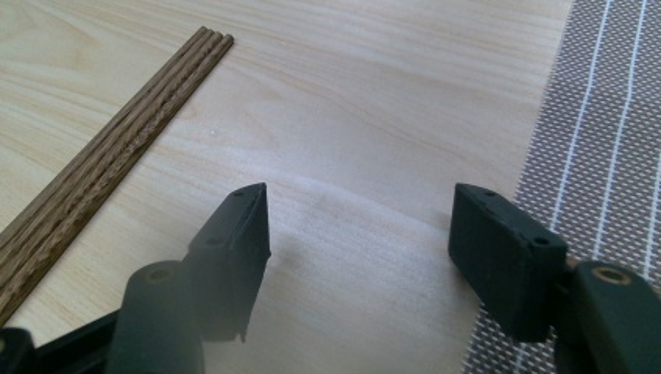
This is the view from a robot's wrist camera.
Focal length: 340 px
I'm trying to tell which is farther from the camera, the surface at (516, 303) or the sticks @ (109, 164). The sticks @ (109, 164).
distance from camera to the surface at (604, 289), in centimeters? Around 5.8 cm.
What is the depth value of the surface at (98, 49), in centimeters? 17.4 cm or so.
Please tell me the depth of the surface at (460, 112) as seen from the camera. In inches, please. The depth is 5.1 in.
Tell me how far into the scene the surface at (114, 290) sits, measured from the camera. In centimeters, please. Roughly 11.6 cm.
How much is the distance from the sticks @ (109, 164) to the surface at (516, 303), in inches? Around 5.7 in.
